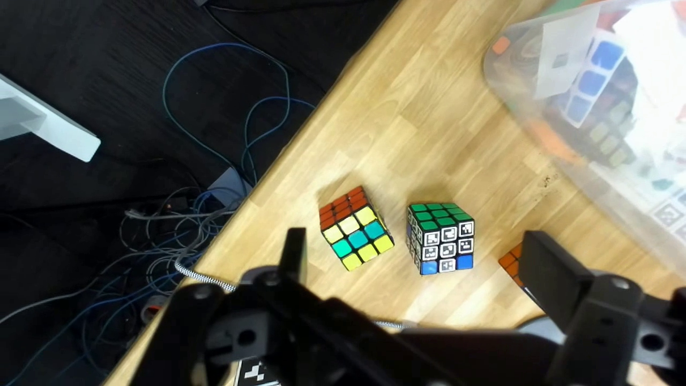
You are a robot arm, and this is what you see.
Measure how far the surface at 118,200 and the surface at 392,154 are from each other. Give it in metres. 1.019 metres
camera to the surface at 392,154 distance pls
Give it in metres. 0.417 metres
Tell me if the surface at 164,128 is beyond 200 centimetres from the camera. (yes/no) no
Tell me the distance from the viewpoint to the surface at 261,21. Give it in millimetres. 1022 millimetres
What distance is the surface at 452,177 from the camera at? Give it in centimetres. 43.0 centimetres
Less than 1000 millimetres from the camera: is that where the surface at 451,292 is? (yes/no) yes
